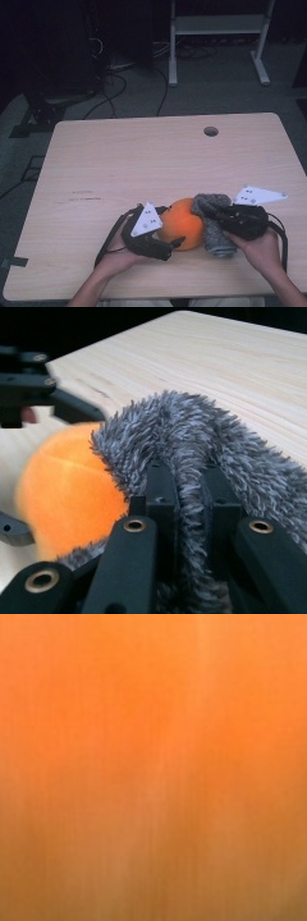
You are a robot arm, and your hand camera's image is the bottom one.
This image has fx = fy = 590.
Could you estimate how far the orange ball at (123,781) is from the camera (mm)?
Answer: 94
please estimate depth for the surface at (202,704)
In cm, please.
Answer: 9.7
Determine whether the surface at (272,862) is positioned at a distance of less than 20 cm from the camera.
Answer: Yes.
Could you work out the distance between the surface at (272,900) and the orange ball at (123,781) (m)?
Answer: 0.028
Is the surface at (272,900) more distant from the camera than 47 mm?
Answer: Yes.
